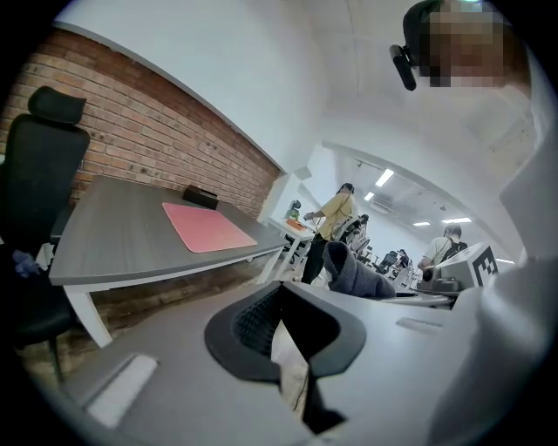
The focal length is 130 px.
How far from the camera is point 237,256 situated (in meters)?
0.533

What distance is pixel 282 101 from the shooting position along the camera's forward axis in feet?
3.548

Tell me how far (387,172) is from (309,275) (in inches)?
121.00

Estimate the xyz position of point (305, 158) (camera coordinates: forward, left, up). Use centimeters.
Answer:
(174.0, -36.6, 85.1)

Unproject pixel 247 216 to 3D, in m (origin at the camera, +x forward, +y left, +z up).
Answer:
(1.226, 0.306, 0.027)

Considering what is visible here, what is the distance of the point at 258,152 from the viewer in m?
1.376

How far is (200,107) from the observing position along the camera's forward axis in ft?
2.268

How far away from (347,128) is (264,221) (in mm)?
1795

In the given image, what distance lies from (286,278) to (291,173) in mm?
1555

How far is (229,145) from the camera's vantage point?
1060 mm

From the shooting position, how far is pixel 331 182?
404.2 centimetres

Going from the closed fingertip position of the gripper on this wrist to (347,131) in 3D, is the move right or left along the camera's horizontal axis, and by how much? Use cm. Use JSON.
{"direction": "right", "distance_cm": 94.1}

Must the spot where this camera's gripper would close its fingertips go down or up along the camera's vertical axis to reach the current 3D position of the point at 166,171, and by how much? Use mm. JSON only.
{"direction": "up", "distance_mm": 394}

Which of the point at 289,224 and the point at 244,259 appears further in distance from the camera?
the point at 289,224

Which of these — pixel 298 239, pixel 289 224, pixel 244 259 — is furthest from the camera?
pixel 289 224

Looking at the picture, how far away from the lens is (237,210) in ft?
4.133

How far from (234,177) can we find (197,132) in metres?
0.567

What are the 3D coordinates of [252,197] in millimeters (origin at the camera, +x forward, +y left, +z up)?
(1650, 346, 282)

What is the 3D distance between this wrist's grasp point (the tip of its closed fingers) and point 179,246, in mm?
434

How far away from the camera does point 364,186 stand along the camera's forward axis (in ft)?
14.835

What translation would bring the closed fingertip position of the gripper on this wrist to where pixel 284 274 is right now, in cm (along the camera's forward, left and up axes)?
(186.1, -7.2, -82.0)

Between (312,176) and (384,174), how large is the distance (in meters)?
2.304

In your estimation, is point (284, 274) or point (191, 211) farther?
point (284, 274)

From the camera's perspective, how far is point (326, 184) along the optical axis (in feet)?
12.013

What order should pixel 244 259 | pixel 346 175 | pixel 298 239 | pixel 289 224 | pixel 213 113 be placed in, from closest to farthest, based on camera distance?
1. pixel 244 259
2. pixel 213 113
3. pixel 298 239
4. pixel 289 224
5. pixel 346 175

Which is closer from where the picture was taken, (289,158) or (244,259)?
(244,259)

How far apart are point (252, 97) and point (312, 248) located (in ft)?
5.455
